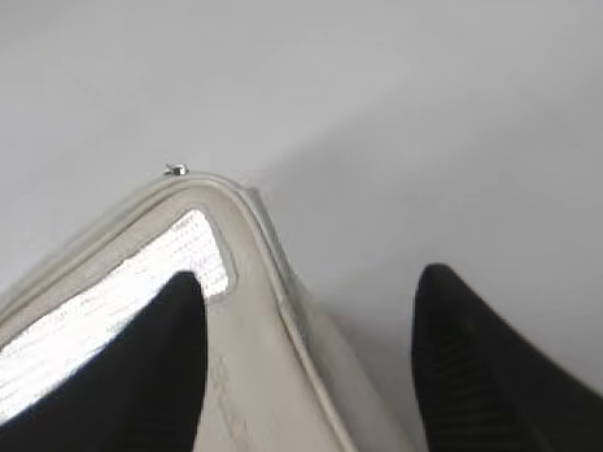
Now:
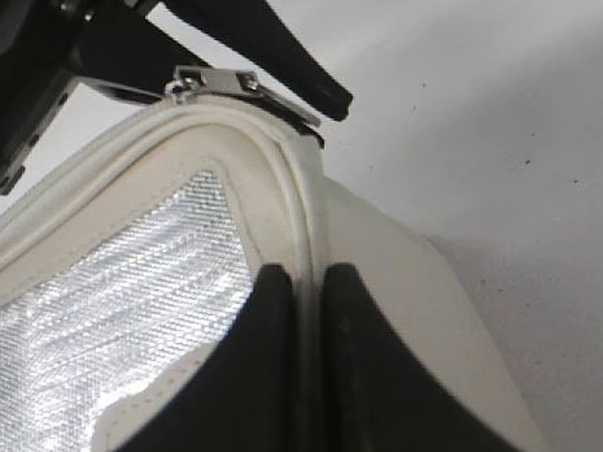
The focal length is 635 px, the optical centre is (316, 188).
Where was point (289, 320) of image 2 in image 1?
on the gripper
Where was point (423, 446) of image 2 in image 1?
on the gripper
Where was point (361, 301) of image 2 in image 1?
on the gripper
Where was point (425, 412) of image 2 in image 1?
on the gripper
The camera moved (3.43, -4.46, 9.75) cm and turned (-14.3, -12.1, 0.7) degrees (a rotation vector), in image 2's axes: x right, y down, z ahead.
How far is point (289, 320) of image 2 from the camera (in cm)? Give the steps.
Same point in image 1: it moves with the camera, so can't triangulate
Depth ≈ 9.9 cm
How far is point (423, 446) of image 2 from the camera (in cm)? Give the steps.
Same point in image 1: it moves with the camera, so can't triangulate
Depth ≈ 6.7 cm
